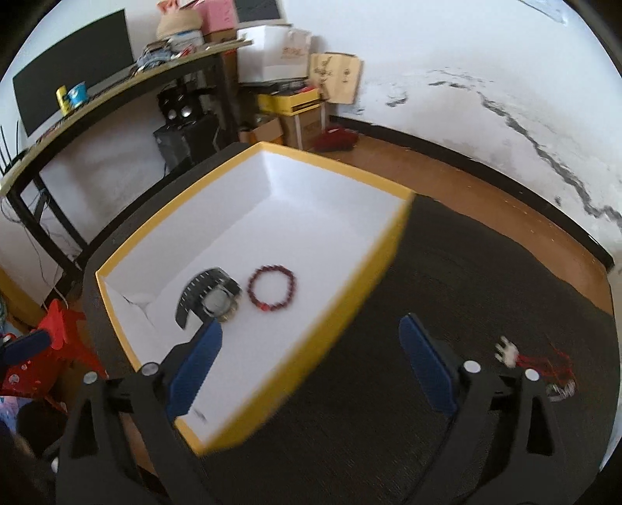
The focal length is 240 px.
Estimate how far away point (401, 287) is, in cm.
29.3
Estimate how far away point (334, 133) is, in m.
1.368
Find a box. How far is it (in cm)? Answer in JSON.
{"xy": [275, 204], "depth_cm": 40.0}
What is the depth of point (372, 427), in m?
0.192
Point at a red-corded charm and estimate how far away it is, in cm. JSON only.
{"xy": [266, 307], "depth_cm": 28.1}
